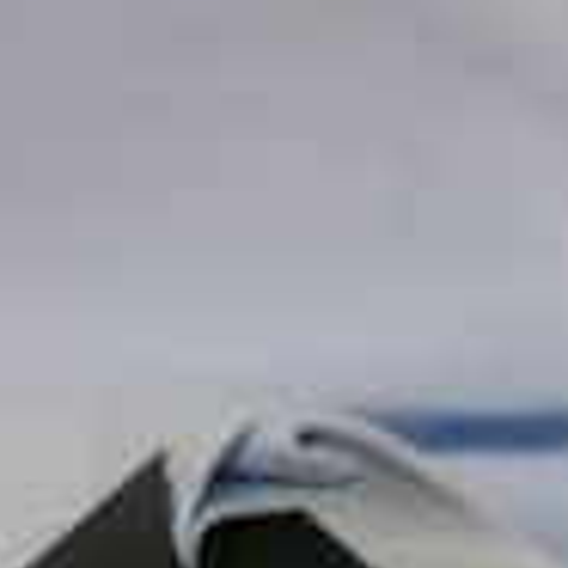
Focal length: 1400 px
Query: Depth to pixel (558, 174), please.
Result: 240 mm.
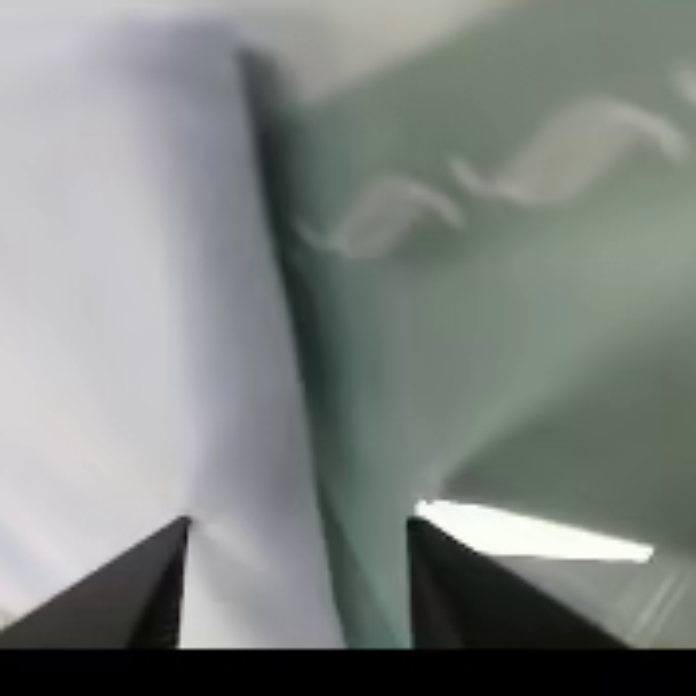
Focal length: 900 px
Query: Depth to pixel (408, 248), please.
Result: 155 mm.
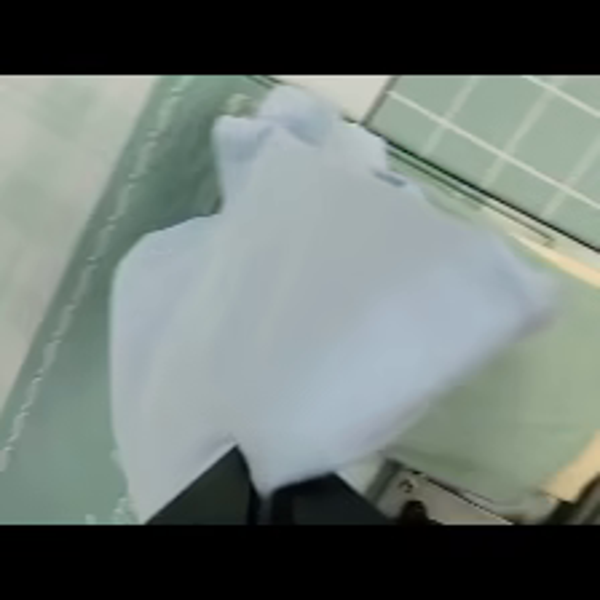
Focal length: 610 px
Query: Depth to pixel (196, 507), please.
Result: 137 mm.
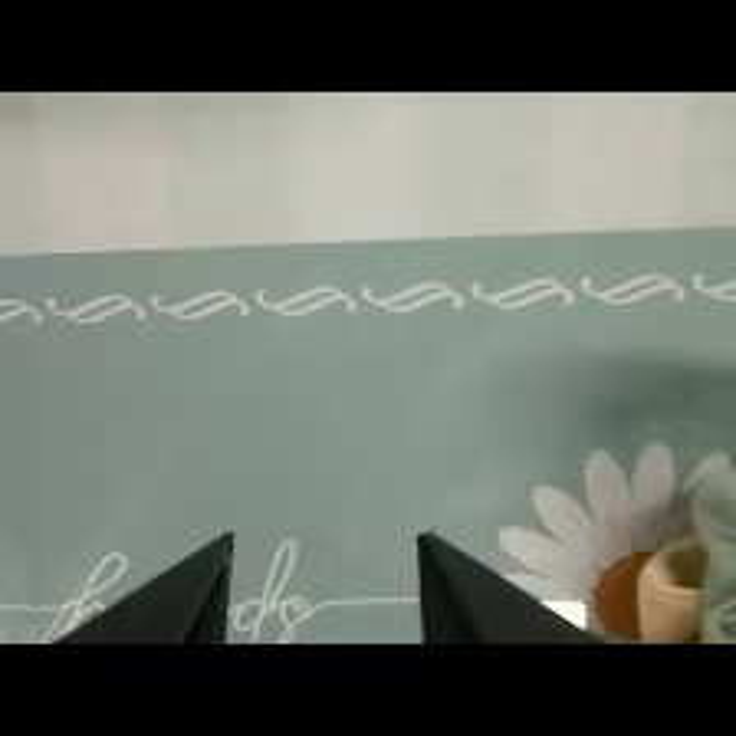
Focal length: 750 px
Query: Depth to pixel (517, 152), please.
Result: 248 mm.
